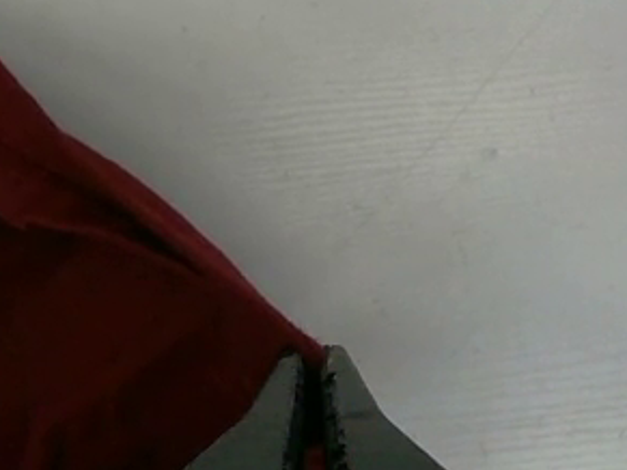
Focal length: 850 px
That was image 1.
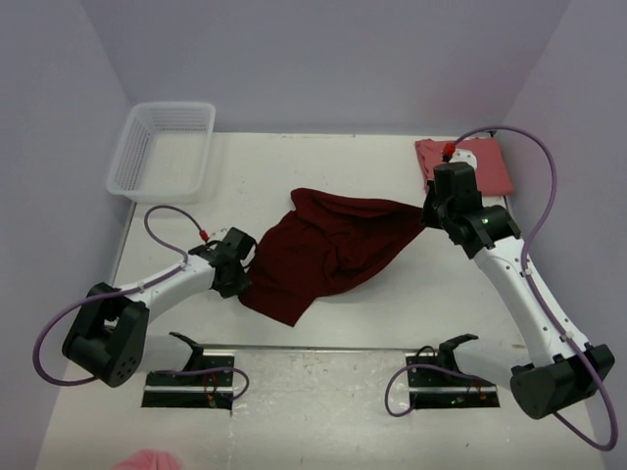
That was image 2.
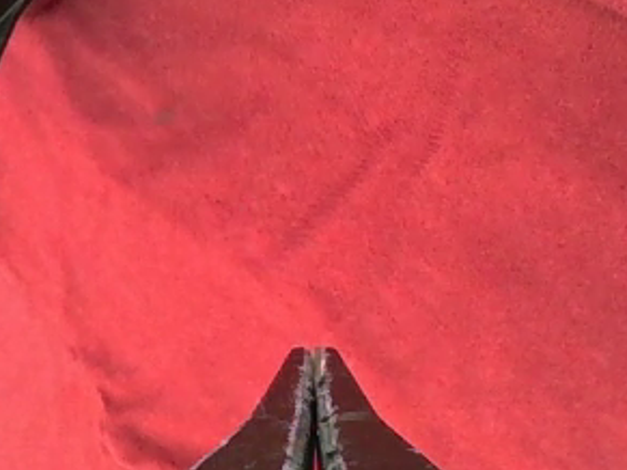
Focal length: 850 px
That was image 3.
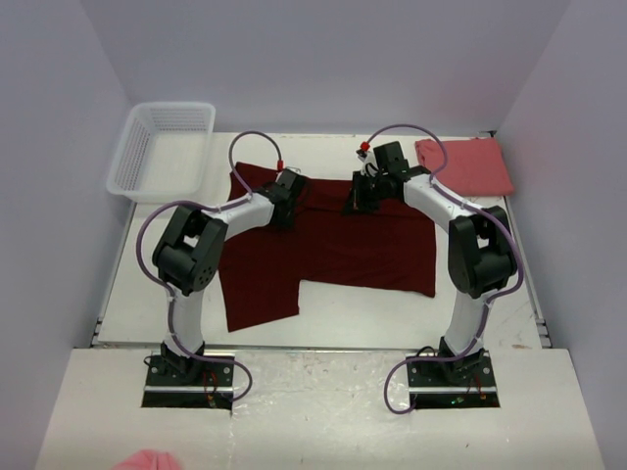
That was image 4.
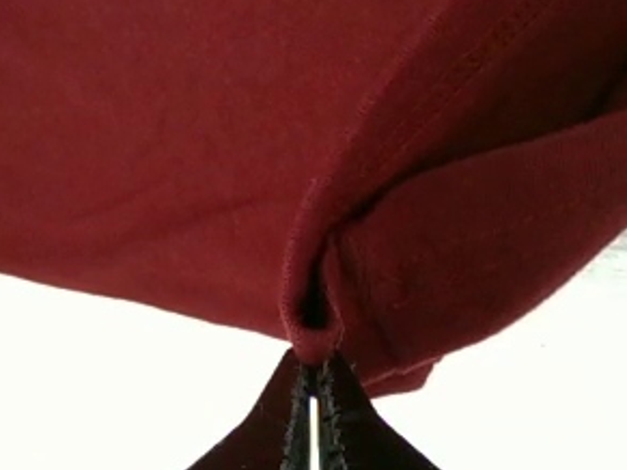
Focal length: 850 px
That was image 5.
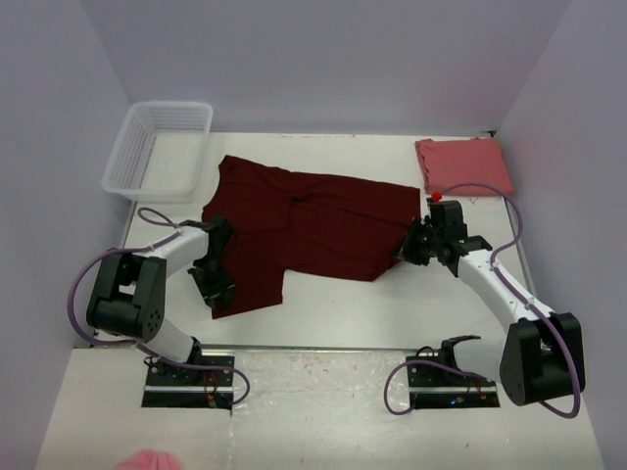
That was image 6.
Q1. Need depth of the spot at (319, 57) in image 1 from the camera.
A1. 0.375 m

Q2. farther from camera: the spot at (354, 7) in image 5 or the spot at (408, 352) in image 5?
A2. the spot at (354, 7) in image 5

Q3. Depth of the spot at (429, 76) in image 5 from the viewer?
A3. 0.141 m

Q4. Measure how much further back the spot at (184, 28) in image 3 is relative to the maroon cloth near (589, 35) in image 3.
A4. 0.069 m

